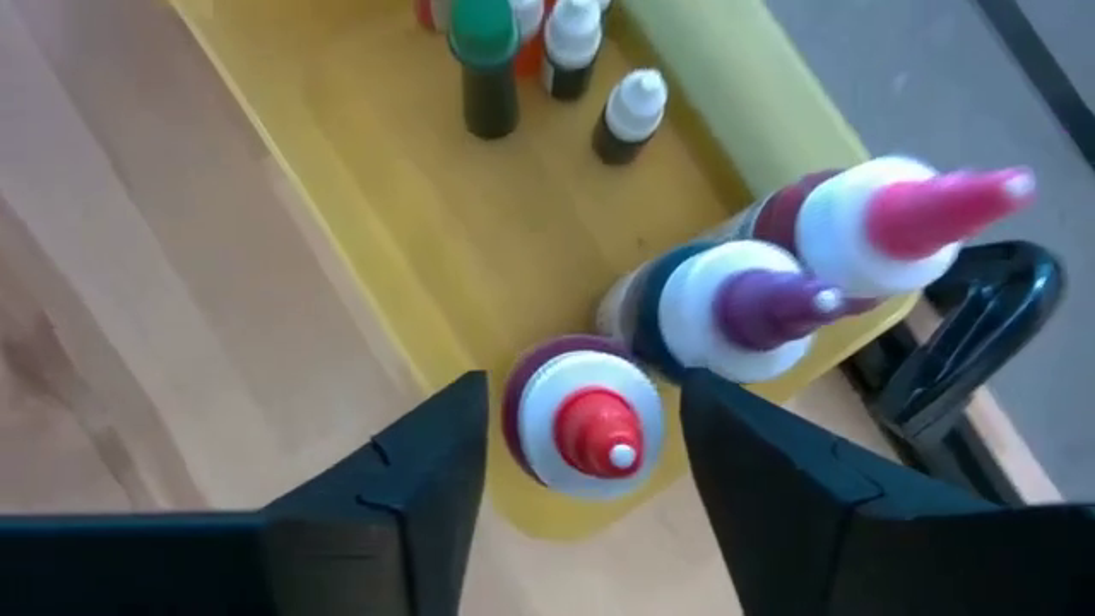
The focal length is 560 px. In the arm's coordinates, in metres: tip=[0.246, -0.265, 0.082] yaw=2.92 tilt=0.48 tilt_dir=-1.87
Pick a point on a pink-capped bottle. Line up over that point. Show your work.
Pink-capped bottle: pixel (876, 221)
Spot straight below the gripper: (597, 399)
Gap right in the picture ≈ 0.051 m
Gap up in the picture ≈ 0.033 m
Picture right, in the arm's axes = (cos(yaw), sin(yaw)) = (cos(2.92), sin(2.92)) = (-0.976, 0.220)
Picture up, in the arm's axes = (-sin(yaw), cos(yaw)) = (-0.220, -0.976)
Move = gap right * picture right + gap up * picture up = 0.051 * (-0.976, 0.220) + 0.033 * (-0.220, -0.976) = (-0.057, -0.021) m
New position = tip + move = (0.246, -0.265) + (-0.057, -0.021) = (0.189, -0.286) m
Distance to move = sqrt((-0.057)^2 + (-0.021)^2) = 0.061 m
Lined up to begin with (within 0.02 m)? 0.061 >= 0.02, so no
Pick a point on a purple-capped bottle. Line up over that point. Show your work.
Purple-capped bottle: pixel (721, 308)
Spot straight below the gripper: (597, 399)
Gap right in the picture ≈ 0.021 m
Gap up in the picture ≈ 0.016 m
Picture right, in the arm's axes = (cos(yaw), sin(yaw)) = (cos(2.92), sin(2.92)) = (-0.976, 0.220)
Picture up, in the arm's axes = (-sin(yaw), cos(yaw)) = (-0.220, -0.976)
Move = gap right * picture right + gap up * picture up = 0.021 * (-0.976, 0.220) + 0.016 * (-0.220, -0.976) = (-0.024, -0.011) m
New position = tip + move = (0.246, -0.265) + (-0.024, -0.011) = (0.222, -0.276) m
Distance to move = sqrt((-0.024)^2 + (-0.011)^2) = 0.026 m
Lined up to begin with (within 0.02 m)? 0.026 >= 0.02, so no
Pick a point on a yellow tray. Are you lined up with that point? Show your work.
Yellow tray: pixel (488, 231)
Spot straight below the gripper: (597, 399)
Gap right in the picture ≈ -0.028 m
Gap up in the picture ≈ 0.055 m
Picture right, in the arm's axes = (cos(yaw), sin(yaw)) = (cos(2.92), sin(2.92)) = (-0.976, 0.220)
Picture up, in the arm's axes = (-sin(yaw), cos(yaw)) = (-0.220, -0.976)
Move = gap right * picture right + gap up * picture up = -0.028 * (-0.976, 0.220) + 0.055 * (-0.220, -0.976) = (0.015, -0.060) m
New position = tip + move = (0.246, -0.265) + (0.015, -0.060) = (0.261, -0.325) m
Distance to move = sqrt(0.015^2 + (-0.060)^2) = 0.062 m
Lined up (within 0.02 m)? 0.062 >= 0.02, so no
